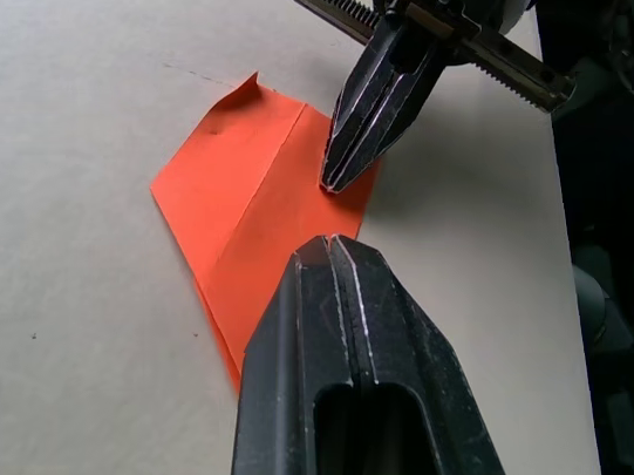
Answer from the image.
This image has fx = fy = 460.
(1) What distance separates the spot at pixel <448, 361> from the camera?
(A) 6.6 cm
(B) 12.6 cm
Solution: A
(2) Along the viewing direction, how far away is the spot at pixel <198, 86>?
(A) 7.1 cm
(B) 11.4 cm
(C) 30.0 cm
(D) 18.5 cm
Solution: D
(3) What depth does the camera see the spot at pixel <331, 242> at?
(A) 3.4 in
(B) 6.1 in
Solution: A
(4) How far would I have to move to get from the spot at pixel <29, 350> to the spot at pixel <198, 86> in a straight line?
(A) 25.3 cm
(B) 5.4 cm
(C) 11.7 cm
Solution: C
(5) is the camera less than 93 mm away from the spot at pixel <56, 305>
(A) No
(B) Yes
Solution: A
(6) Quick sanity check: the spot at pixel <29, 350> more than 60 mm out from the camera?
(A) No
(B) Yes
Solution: B
